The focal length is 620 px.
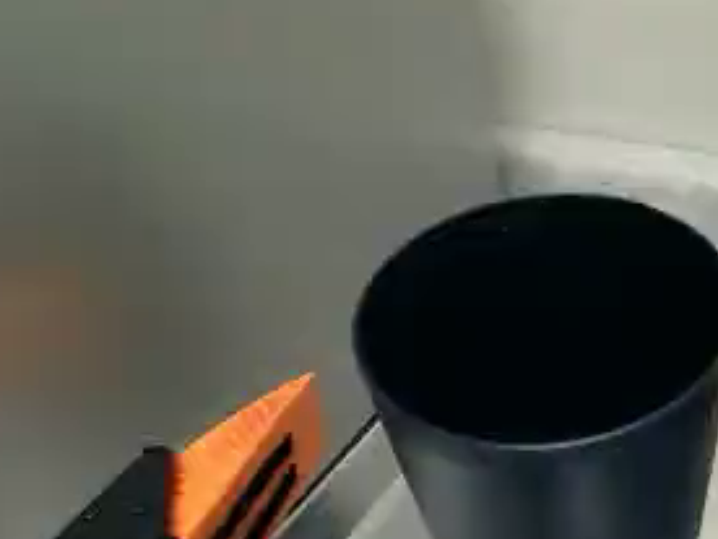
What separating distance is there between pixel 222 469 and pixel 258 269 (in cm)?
10.4

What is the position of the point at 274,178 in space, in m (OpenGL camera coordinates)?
(-0.027, 0.032, -0.239)

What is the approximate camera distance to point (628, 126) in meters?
0.345

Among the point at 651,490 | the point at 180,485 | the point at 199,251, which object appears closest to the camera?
the point at 651,490

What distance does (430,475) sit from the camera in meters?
0.129

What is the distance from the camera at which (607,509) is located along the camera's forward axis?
0.115m

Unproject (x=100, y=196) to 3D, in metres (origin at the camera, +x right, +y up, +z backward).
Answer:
(-0.066, 0.020, -0.198)

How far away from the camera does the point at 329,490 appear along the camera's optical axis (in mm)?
300

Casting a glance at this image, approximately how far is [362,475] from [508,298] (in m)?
0.163

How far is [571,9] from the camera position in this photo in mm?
332

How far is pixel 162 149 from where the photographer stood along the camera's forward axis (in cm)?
20.7

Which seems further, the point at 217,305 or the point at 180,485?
the point at 217,305

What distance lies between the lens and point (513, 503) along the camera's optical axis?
0.119m

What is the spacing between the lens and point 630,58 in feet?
1.060

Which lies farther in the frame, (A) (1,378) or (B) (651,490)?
(A) (1,378)

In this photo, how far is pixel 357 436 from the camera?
0.313 m

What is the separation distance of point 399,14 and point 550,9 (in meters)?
0.130

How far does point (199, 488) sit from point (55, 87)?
105 mm

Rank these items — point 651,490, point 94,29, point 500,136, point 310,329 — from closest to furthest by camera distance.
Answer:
1. point 651,490
2. point 94,29
3. point 310,329
4. point 500,136

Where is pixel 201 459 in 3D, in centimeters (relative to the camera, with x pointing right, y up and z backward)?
(-3.1, -4.0, -15.1)

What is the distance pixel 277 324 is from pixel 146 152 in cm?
8.2

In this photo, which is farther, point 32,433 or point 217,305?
point 217,305

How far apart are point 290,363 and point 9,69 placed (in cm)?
13.7
